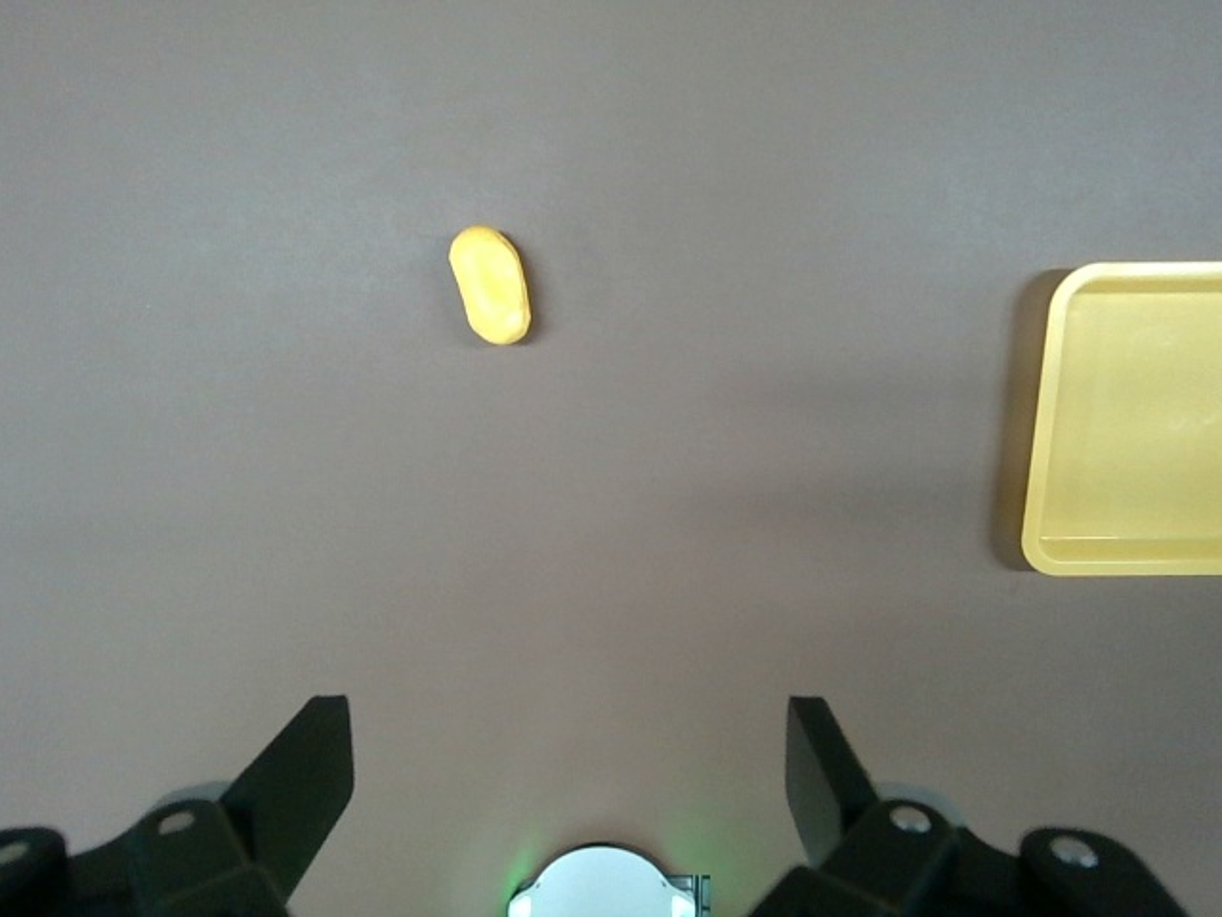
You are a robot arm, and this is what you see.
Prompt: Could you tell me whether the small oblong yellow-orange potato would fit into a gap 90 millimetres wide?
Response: Yes

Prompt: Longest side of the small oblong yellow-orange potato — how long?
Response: 93 millimetres

